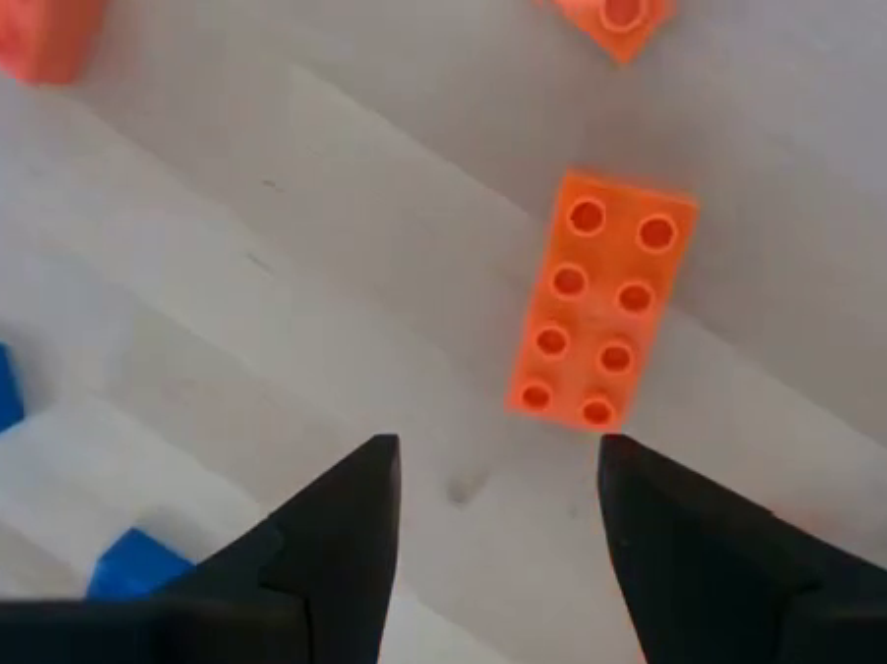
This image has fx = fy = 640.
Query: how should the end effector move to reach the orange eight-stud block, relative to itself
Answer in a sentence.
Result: It needs 1.1 in to the right, 0.5 in up and 2.2 in forward.
